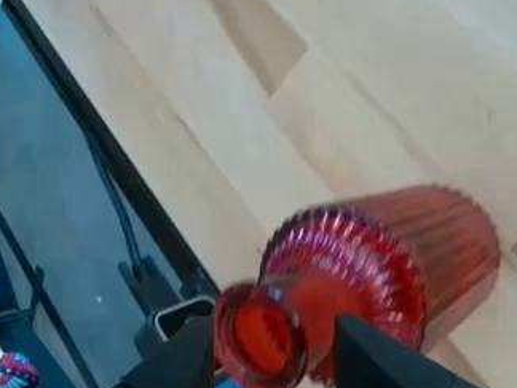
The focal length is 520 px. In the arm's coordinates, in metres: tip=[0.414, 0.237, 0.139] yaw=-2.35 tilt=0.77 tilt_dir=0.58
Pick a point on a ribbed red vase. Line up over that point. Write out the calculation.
Ribbed red vase: pixel (383, 257)
Spot straight below the gripper: (376, 291)
Gap right in the image ≈ -0.001 m
Gap up in the image ≈ 0.008 m
Image right, in the arm's axes = (cos(yaw), sin(yaw)) = (cos(-2.35), sin(-2.35)) = (-0.703, -0.711)
Image up, in the arm's axes = (-sin(yaw), cos(yaw)) = (0.711, -0.703)
Move = gap right × image right + gap up × image up = -0.001 × (-0.703, -0.711) + 0.008 × (0.711, -0.703) = (0.006, -0.005) m
New position = tip + move = (0.414, 0.237) + (0.006, -0.005) = (0.420, 0.232) m
Distance to move = √(0.006² + (-0.005)²) = 0.008 m
Lined up already (within 0.02 m)? 0.008 < 0.02, so yes
